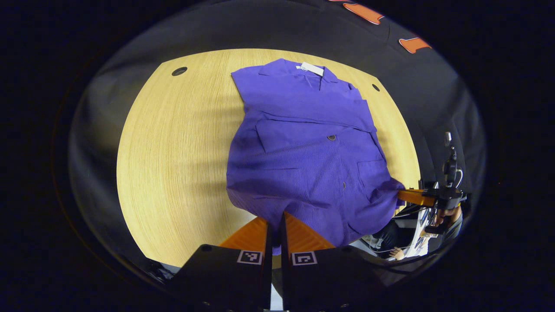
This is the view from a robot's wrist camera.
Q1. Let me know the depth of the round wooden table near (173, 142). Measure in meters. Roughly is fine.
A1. Measured from the camera, the round wooden table near (173, 142) is 0.24 meters away.

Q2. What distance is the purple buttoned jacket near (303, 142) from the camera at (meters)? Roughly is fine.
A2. Looking through the camera, the purple buttoned jacket near (303, 142) is about 0.29 meters away.

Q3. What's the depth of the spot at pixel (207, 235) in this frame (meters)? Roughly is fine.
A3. Relative to the camera, the spot at pixel (207, 235) sits at a depth of 0.21 meters.

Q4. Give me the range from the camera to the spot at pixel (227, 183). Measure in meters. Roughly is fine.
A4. The camera sees the spot at pixel (227, 183) at a depth of 0.25 meters.

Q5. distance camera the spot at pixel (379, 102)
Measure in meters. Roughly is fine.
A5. The camera depth at the spot at pixel (379, 102) is 0.44 meters.

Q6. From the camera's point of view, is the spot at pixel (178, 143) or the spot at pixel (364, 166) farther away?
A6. Given the spot at pixel (364, 166) and the spot at pixel (178, 143), the farther one from the lens is the spot at pixel (364, 166).

